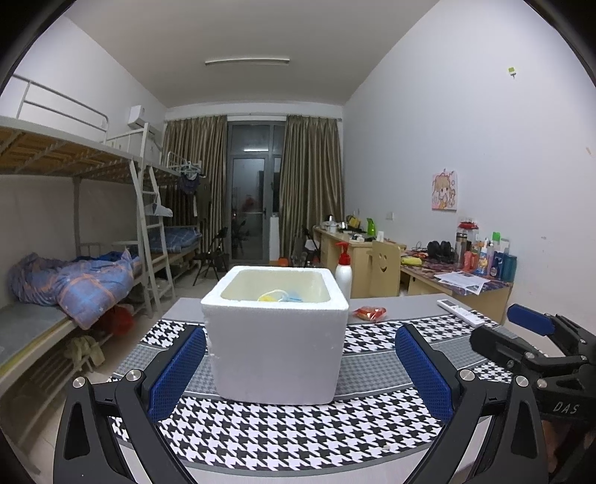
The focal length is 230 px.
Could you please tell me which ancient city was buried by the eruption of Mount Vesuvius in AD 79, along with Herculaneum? The ancient city of Pompeii was buried by that eruption.
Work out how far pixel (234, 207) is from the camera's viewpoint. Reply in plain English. Looks like 4.0 metres.
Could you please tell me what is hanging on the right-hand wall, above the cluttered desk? A cartoon picture
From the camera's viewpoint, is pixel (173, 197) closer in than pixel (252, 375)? nope
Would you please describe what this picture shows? A two-fingered gripper with blue pads faces a white foam box on a table with a black and white patterned cover, in a room with bunk beds, desks and curtains.
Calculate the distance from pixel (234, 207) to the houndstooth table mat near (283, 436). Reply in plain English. I get 4.1 metres.
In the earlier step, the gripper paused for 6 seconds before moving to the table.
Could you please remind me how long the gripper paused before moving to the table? The gripper paused for 6 seconds.
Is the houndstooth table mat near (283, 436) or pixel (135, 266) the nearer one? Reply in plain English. The nearer one is the houndstooth table mat near (283, 436).
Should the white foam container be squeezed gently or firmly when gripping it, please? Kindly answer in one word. Gently
